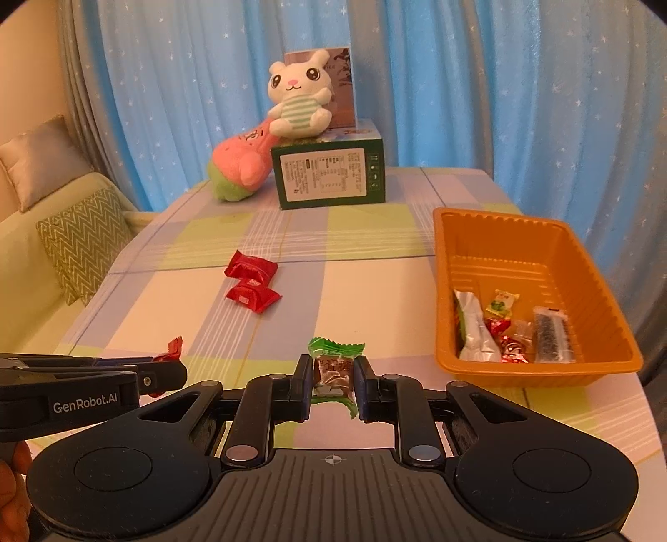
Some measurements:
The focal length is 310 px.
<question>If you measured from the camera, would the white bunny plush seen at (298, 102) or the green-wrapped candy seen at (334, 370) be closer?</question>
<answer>The nearer one is the green-wrapped candy.</answer>
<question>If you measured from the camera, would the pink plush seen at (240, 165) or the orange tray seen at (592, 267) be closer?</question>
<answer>The nearer one is the orange tray.</answer>
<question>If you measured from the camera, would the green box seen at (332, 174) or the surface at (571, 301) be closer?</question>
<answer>The nearer one is the surface at (571, 301).</answer>
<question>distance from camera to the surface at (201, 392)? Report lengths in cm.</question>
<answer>8.2 cm, roughly.</answer>
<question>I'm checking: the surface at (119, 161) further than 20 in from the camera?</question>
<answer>yes</answer>
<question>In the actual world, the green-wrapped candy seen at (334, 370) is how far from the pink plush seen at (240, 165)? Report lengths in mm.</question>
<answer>Roughly 568 mm in a straight line.</answer>
